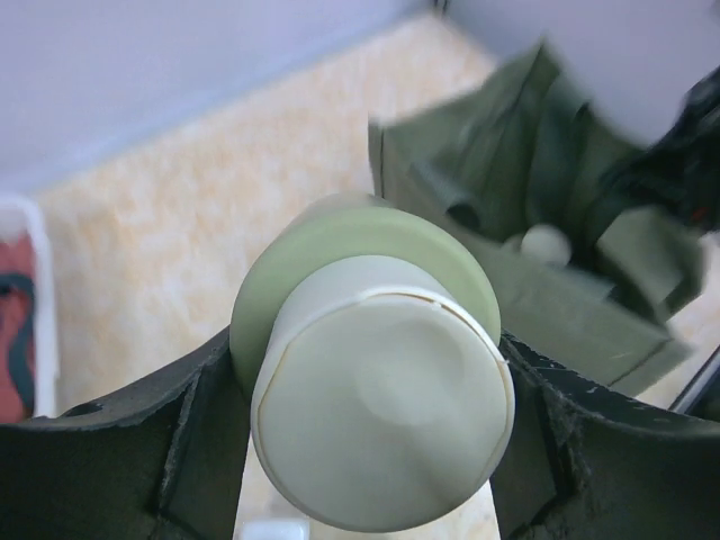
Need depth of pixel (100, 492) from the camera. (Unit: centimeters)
Measured from the camera, pixel (100, 492) is 6.0 centimeters away.
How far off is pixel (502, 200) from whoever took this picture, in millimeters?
The distance between the lens and pixel (502, 200) is 457 millimeters.
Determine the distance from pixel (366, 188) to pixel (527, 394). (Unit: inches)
Going straight from pixel (366, 188) to pixel (527, 394) covers 21.2 inches.
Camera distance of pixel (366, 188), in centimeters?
Pixel (366, 188) appears at a camera distance of 61.4 centimeters.
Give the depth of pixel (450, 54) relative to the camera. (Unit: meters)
In this image, the depth of pixel (450, 54) is roughly 0.758 meters.
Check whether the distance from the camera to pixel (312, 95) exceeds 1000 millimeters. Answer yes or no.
No
